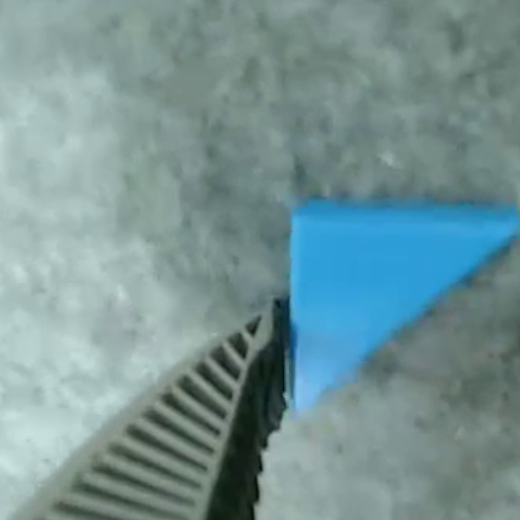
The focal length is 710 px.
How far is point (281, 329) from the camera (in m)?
0.116
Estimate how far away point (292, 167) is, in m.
0.106
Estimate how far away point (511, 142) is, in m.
0.104
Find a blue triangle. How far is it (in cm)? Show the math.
Position in the image: (369, 264)
Edge pixels: (317, 202), (413, 317)
Size in pixels = sqrt((413 - 317)^2 + (317 - 202)^2) = 150 px
Physical size: about 2.3 cm
Depth = focal length * physical size / size in pixels = 710 * 2.3 / 150 = 10.9 cm
